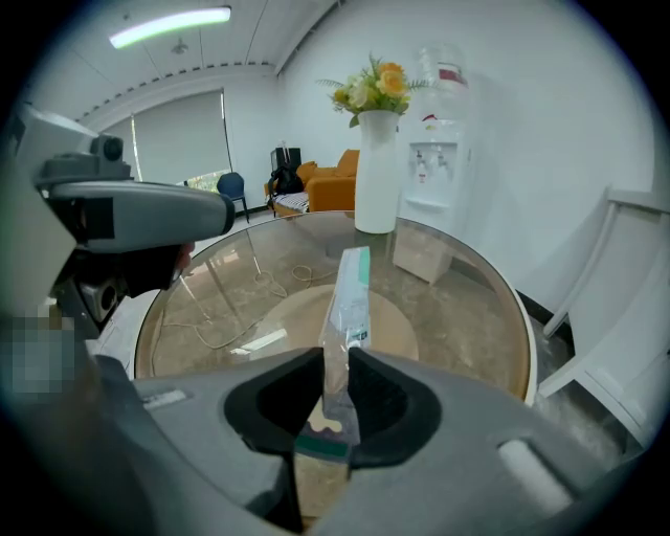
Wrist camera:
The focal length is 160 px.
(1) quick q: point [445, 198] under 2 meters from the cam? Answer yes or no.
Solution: yes
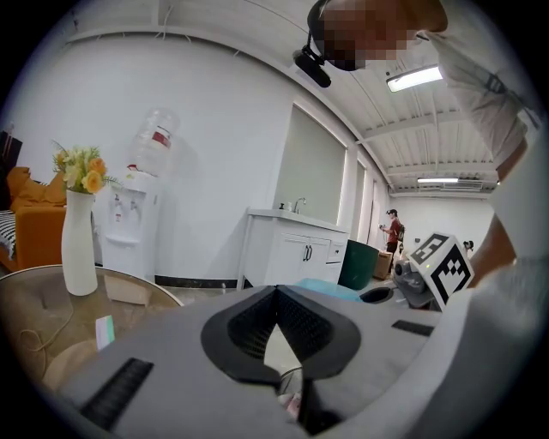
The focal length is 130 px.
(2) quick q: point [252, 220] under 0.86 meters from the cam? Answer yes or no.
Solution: no
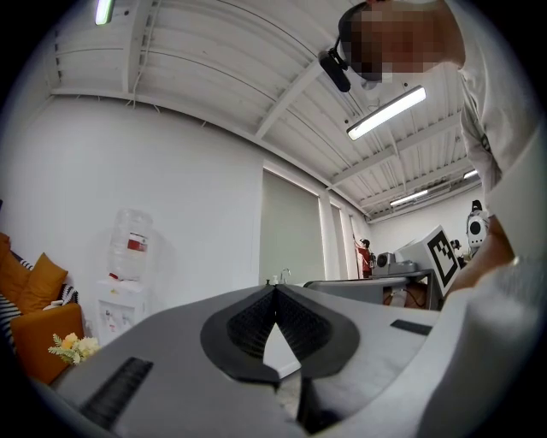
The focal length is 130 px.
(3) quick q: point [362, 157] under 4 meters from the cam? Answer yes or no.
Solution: yes
